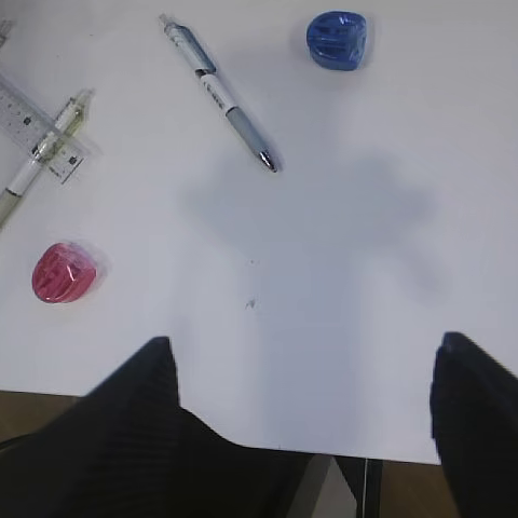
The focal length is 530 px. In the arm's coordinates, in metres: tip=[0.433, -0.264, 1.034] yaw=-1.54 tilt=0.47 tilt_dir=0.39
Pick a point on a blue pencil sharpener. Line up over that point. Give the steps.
Blue pencil sharpener: at (337, 35)
Going straight down, the gripper lands at: (357, 278)
Error right in the image: about -0.013 m
Error up in the image: about 0.169 m
Image right, in the arm's axes = (cos(yaw), sin(yaw)) = (cos(-1.54), sin(-1.54)) = (0.031, -1.000)
Image up, in the arm's axes = (-sin(yaw), cos(yaw)) = (1.000, 0.031)
Move = error right * image right + error up * image up = -0.013 * (0.031, -1.000) + 0.169 * (1.000, 0.031) = (0.169, 0.018) m
Target = tip + move = (0.433, -0.264) + (0.169, 0.018) = (0.602, -0.246) m
Length of the move = sqrt(0.169^2 + 0.018^2) = 0.170 m
Lined up before moving (within 0.02 m)? 0.170 >= 0.02, so no
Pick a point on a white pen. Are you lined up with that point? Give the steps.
White pen: at (70, 118)
Going straight down, the gripper lands at: (357, 278)
Error right in the image: about -0.215 m
Error up in the image: about 0.120 m
Image right, in the arm's axes = (cos(yaw), sin(yaw)) = (cos(-1.54), sin(-1.54)) = (0.031, -1.000)
Image up, in the arm's axes = (-sin(yaw), cos(yaw)) = (1.000, 0.031)
Move = error right * image right + error up * image up = -0.215 * (0.031, -1.000) + 0.120 * (1.000, 0.031) = (0.113, 0.219) m
Target = tip + move = (0.433, -0.264) + (0.113, 0.219) = (0.546, -0.045) m
Length of the move = sqrt(0.113^2 + 0.219^2) = 0.246 m
Lined up (within 0.02 m)? 0.246 >= 0.02, so no
